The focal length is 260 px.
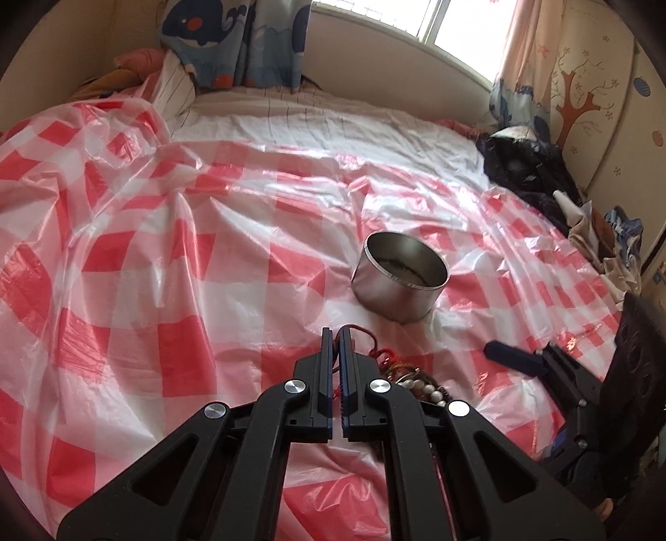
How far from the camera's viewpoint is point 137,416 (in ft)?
0.399

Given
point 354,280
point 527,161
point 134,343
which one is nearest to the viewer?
point 134,343

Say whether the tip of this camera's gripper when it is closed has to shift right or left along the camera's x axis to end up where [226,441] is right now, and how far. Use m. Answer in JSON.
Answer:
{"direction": "left", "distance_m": 0.032}

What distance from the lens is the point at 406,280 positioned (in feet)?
0.984

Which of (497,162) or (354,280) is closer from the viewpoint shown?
(354,280)

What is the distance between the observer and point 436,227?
392 millimetres

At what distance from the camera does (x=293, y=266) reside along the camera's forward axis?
24.1cm

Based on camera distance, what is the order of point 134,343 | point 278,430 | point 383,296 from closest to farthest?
point 278,430 → point 134,343 → point 383,296

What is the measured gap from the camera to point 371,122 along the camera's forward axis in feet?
2.442

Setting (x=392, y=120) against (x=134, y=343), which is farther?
(x=392, y=120)

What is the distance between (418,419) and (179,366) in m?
0.153

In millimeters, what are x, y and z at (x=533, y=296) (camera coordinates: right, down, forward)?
(321, 39, 313)

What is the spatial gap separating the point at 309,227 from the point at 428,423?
0.248 m

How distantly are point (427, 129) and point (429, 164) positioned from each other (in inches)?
12.27

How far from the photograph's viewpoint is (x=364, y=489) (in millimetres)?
123

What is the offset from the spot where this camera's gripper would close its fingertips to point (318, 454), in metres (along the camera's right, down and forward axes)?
(-0.008, 0.090, 0.012)

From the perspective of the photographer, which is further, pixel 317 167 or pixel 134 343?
pixel 317 167

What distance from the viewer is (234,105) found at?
57.4cm

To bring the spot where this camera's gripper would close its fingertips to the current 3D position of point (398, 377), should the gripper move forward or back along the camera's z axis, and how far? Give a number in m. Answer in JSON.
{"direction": "forward", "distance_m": 0.056}

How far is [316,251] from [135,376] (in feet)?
0.709

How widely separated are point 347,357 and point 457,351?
19.6 cm

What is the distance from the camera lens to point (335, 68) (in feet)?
2.654

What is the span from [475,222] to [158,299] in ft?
1.680

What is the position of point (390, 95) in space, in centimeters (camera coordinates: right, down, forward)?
(26.9, -79.5, 94.4)

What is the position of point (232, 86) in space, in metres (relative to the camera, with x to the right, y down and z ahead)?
(-0.325, -0.604, 0.634)

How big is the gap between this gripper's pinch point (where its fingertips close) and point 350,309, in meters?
0.109

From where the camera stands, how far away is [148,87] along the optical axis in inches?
13.74
